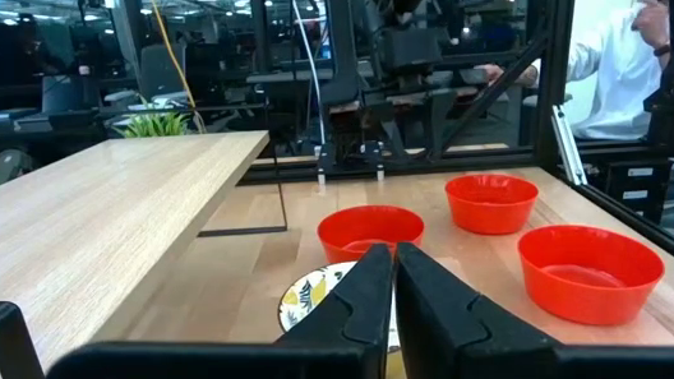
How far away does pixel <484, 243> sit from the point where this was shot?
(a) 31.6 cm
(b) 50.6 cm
b
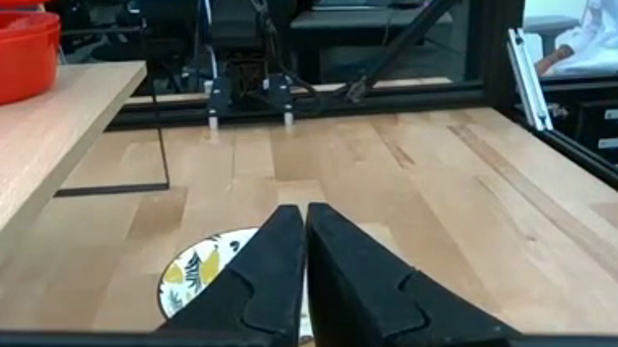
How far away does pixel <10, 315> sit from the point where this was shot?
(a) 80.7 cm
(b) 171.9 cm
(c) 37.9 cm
c
